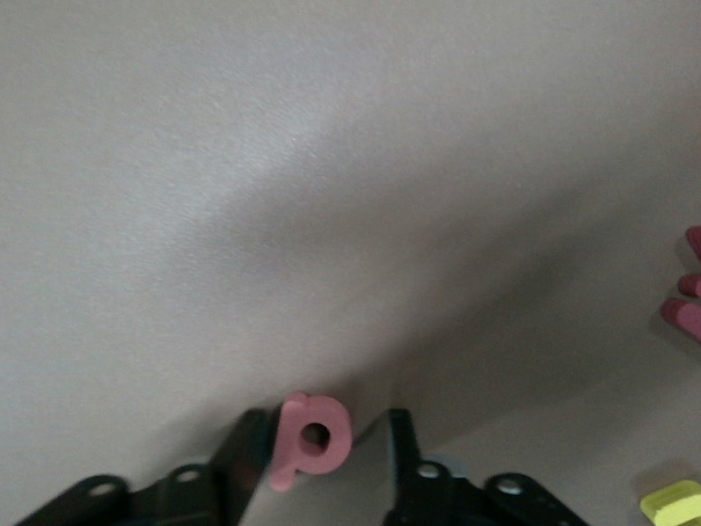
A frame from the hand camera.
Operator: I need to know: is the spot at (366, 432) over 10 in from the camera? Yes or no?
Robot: No.
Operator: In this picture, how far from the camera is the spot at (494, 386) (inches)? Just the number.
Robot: 6.1
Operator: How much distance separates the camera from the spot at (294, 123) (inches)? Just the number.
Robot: 5.6
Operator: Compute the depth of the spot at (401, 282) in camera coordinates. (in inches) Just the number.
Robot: 5.9
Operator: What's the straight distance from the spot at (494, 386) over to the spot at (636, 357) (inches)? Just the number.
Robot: 2.0
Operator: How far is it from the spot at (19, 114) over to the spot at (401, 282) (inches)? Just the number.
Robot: 5.2
